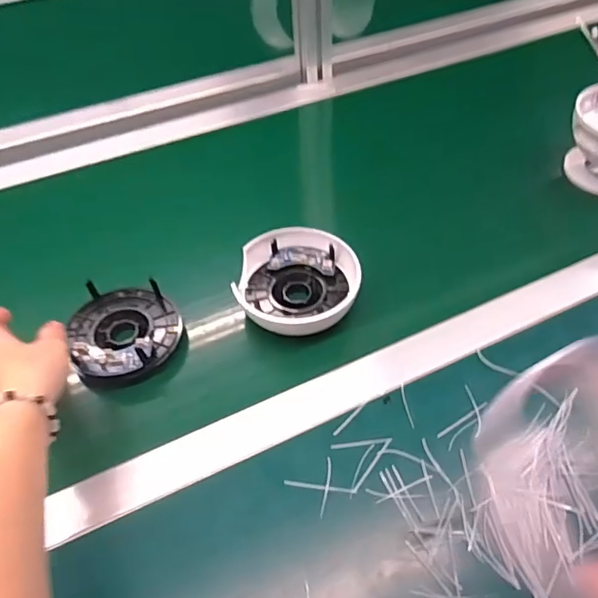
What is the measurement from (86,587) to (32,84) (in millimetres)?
1208

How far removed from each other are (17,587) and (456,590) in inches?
10.41

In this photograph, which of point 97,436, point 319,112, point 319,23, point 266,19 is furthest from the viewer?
point 266,19

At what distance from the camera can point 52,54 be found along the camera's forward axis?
3.932ft

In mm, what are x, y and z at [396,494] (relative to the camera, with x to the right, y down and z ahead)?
(75, 151, 352)

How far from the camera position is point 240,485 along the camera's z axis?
35.9 cm

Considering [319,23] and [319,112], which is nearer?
[319,23]

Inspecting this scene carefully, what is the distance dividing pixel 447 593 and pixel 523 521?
8.0 centimetres

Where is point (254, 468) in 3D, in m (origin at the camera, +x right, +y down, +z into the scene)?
(-0.034, 0.134, 0.370)

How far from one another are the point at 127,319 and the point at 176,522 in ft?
0.65

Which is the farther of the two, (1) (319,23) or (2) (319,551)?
(1) (319,23)

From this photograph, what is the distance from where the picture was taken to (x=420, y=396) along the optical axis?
40.6 centimetres

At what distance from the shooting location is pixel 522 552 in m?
0.32

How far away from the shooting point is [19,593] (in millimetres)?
238

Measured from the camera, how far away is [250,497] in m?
0.35

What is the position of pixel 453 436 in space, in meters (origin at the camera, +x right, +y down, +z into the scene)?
(0.126, 0.113, 0.376)

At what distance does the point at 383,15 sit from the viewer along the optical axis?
145.3 centimetres

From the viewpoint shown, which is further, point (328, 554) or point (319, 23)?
point (319, 23)

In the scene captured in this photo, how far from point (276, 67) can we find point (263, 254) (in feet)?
1.42

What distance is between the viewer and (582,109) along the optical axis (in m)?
0.56

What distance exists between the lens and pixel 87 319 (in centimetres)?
47.0

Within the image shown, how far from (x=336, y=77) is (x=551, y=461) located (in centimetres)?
61.4

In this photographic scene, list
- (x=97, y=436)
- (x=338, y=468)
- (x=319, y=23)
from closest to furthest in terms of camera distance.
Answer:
(x=338, y=468), (x=97, y=436), (x=319, y=23)
